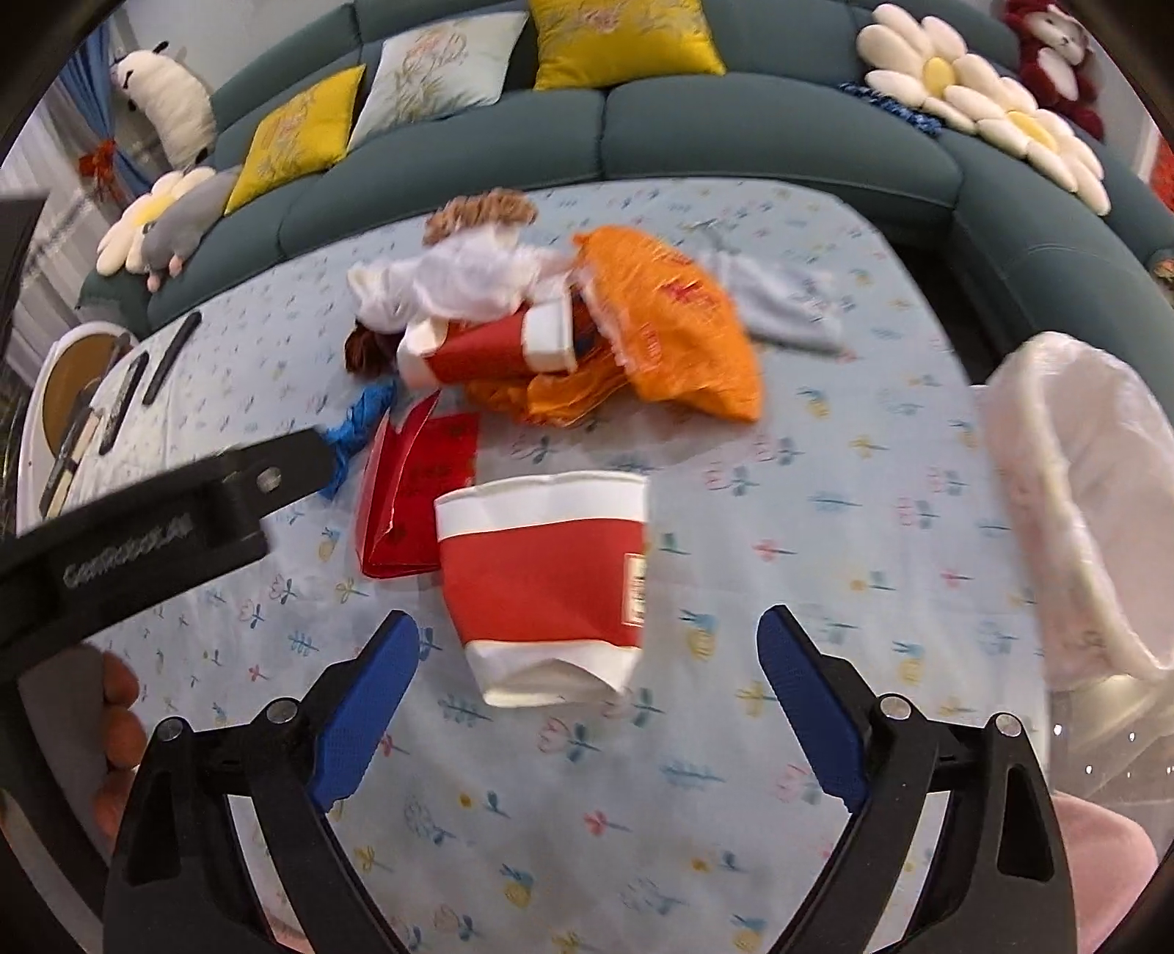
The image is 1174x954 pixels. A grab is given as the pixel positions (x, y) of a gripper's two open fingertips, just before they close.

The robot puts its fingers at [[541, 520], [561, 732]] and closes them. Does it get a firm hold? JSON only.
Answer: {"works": false, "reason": "finger_hits_object"}

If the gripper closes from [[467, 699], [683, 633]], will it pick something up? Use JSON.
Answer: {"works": true}

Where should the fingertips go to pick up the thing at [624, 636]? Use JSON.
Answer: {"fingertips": [[448, 623], [663, 613]]}

